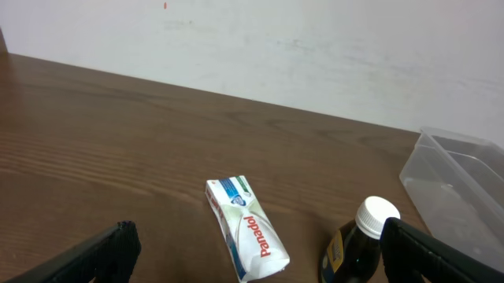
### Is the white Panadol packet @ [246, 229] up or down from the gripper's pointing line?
down

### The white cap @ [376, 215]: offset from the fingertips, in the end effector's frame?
right: 9.8 cm, then down: 7.0 cm, then forward: 8.6 cm

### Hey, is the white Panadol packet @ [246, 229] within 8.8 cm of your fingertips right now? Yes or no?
no

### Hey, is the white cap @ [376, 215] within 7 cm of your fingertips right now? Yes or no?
no

